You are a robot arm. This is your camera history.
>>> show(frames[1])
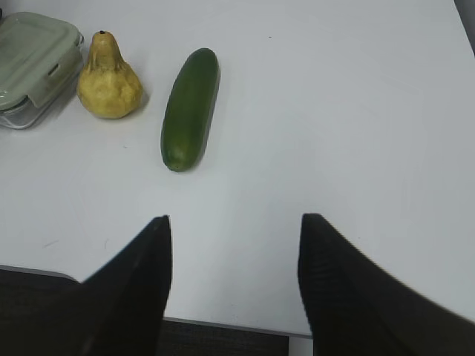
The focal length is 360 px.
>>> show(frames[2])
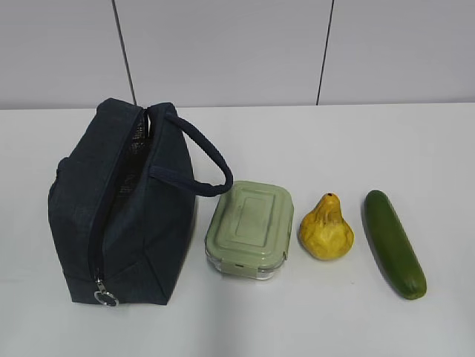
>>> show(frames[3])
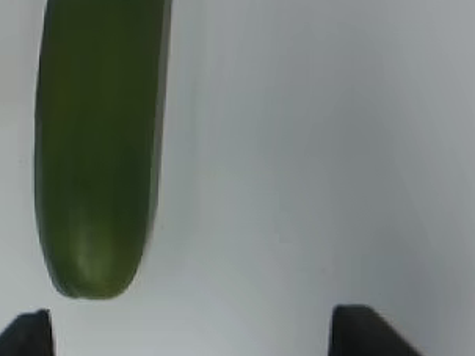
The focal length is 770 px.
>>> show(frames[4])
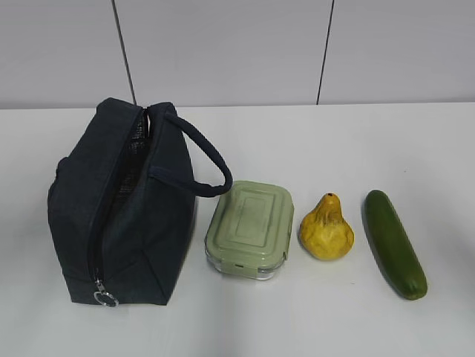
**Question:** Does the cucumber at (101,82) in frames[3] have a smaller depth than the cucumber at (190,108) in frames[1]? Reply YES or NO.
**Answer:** YES

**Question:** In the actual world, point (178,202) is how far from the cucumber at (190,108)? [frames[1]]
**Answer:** approx. 103 millimetres

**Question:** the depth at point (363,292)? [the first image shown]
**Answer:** approx. 75 millimetres

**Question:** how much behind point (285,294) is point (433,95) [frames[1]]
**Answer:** approx. 142 millimetres

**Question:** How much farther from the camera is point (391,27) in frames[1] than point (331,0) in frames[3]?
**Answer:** 201 millimetres

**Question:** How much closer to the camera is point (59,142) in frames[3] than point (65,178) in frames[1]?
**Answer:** 94 millimetres

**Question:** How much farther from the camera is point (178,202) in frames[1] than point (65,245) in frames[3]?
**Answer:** 86 millimetres

